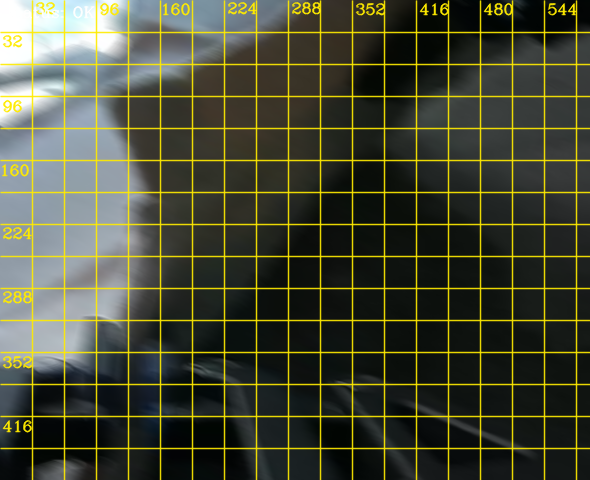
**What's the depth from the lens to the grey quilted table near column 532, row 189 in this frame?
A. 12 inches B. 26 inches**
A

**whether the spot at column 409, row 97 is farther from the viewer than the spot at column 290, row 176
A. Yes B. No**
A

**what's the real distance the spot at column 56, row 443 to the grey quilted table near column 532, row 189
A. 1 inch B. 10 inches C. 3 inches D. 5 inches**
B

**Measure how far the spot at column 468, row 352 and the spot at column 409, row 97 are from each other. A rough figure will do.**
4 inches

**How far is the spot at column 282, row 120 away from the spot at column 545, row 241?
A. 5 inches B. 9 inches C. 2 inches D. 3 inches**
A

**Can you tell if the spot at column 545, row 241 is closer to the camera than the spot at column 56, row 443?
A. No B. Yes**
A

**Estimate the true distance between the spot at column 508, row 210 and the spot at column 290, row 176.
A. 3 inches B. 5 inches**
B

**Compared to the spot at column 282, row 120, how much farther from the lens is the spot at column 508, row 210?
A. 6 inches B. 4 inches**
B

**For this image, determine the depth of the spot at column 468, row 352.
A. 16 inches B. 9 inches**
B

